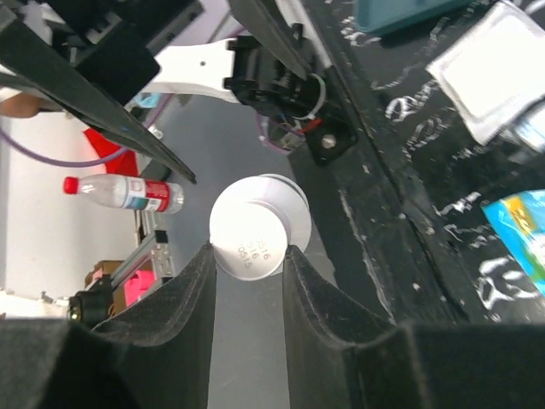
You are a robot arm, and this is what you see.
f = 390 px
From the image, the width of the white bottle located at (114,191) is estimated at 6 cm.
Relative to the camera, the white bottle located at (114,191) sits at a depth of 71 cm.
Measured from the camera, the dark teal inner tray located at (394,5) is 46 cm away.
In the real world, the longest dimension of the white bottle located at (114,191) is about 23 cm.
